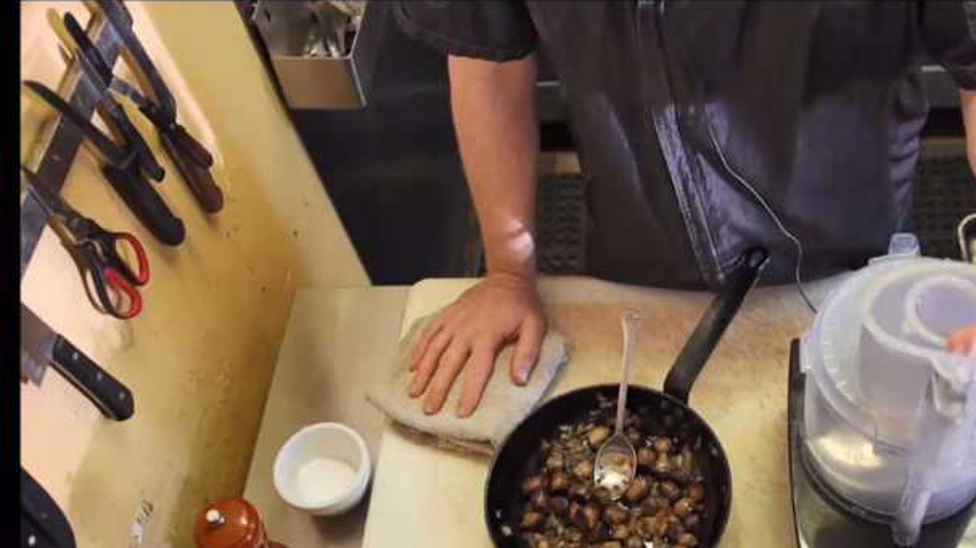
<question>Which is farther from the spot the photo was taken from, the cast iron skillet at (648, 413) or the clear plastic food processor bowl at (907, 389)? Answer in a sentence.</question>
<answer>Ranking the cast iron skillet at (648, 413) and the clear plastic food processor bowl at (907, 389) by depth, the farther comes out as the cast iron skillet.</answer>
